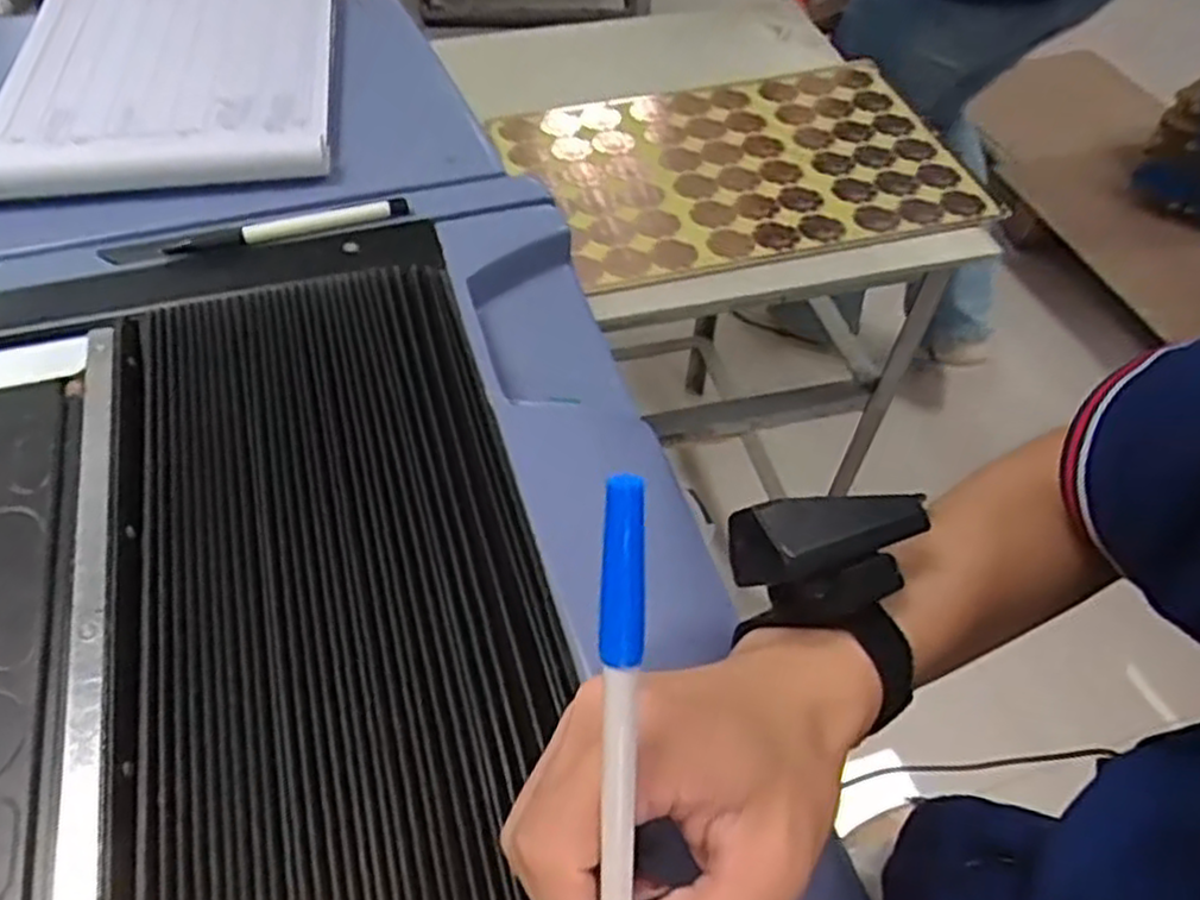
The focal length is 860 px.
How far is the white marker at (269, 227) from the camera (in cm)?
49.0
